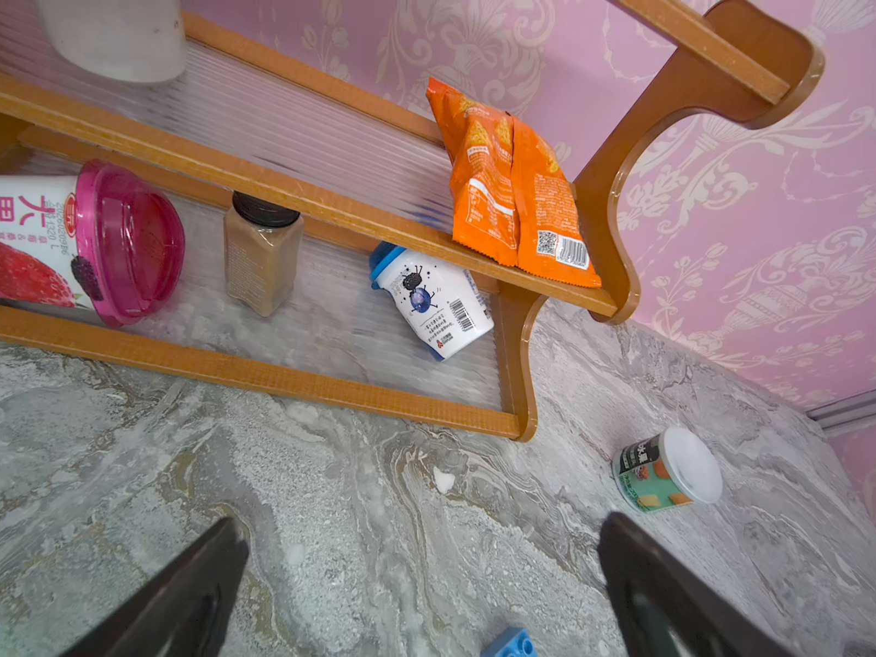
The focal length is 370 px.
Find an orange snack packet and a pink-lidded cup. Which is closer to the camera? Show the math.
Orange snack packet: pixel (476, 126), depth ~ 24.2 cm
Pink-lidded cup: pixel (60, 240), depth ~ 21.4 cm
Comparison: 21.4 < 24.2
Closer to the camera: pink-lidded cup
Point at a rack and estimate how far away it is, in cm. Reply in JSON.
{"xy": [195, 119], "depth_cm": 21.4}
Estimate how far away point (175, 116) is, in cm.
20.9
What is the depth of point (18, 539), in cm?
19.7
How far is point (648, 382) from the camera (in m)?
0.517
